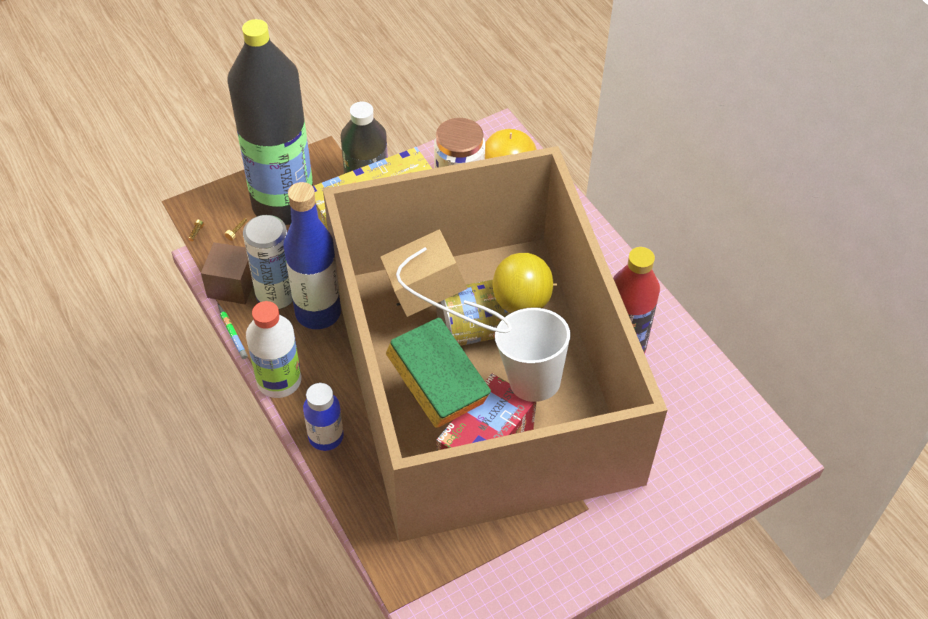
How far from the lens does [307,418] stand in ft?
4.666

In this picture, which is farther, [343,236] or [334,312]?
[334,312]

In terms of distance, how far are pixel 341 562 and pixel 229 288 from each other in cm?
64.9

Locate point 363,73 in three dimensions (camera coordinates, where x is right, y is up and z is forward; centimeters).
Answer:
(-22.4, 52.7, 272.8)

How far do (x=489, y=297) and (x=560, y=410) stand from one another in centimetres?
16.4

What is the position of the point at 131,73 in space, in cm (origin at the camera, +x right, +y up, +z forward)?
(-73.9, 52.5, 271.9)

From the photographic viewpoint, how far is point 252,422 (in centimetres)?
219.1

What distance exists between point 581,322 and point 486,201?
197 mm

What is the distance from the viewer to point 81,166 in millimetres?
2553

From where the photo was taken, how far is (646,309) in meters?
1.454

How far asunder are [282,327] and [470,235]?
12.33 inches

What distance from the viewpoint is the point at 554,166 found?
1.531 m

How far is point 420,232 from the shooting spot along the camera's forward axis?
5.201 feet

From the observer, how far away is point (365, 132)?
1.601 meters

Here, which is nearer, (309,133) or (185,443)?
(185,443)

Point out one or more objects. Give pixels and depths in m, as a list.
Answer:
- bolt (196, 230): 1.657 m
- pen (233, 333): 1.558 m

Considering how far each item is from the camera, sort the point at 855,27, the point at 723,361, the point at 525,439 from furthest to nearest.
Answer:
the point at 723,361 > the point at 855,27 > the point at 525,439

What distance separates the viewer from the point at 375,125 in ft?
5.282
